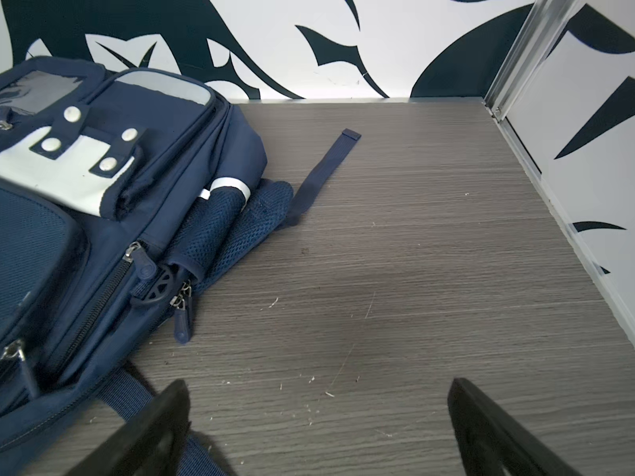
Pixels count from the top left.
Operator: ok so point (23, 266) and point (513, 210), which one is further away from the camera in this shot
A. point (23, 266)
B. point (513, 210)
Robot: B.
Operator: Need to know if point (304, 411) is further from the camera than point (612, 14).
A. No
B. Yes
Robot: A.
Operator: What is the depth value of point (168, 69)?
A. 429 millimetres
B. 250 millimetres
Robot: A.
